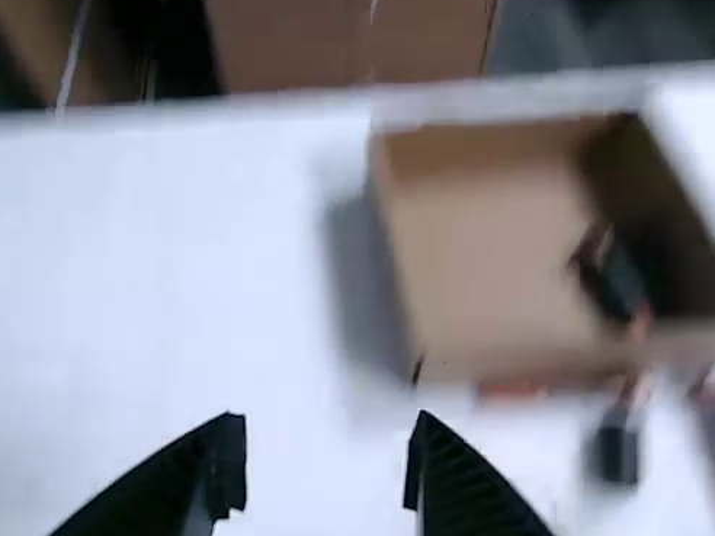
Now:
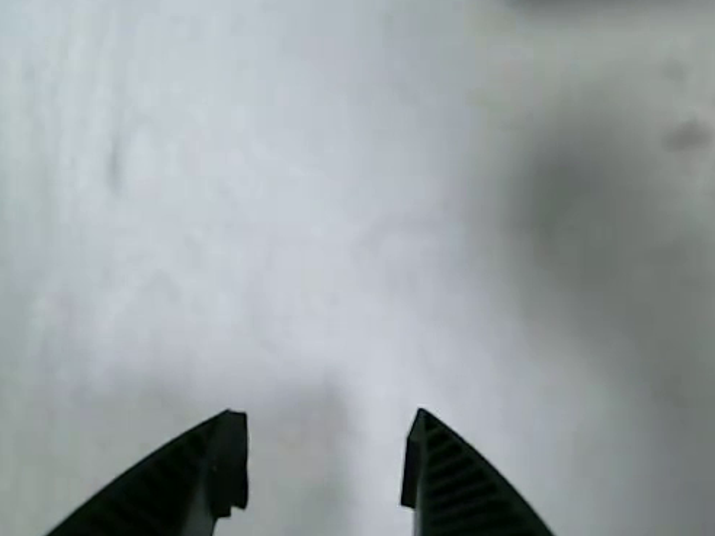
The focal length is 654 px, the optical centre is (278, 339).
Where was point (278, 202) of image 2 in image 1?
out of view
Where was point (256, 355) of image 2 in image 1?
out of view
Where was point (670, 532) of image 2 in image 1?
out of view
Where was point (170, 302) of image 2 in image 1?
out of view
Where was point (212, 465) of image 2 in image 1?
on the gripper
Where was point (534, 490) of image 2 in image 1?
out of view
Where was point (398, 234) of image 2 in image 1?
out of view
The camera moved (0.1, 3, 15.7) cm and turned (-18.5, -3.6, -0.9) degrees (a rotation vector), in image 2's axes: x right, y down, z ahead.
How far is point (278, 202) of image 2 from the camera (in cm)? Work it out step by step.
Match in image 1: out of view, so can't triangulate
Estimated depth ~ 16.1 cm
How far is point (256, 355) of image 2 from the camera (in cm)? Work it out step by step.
Match in image 1: out of view, so can't triangulate
Estimated depth ~ 15.4 cm
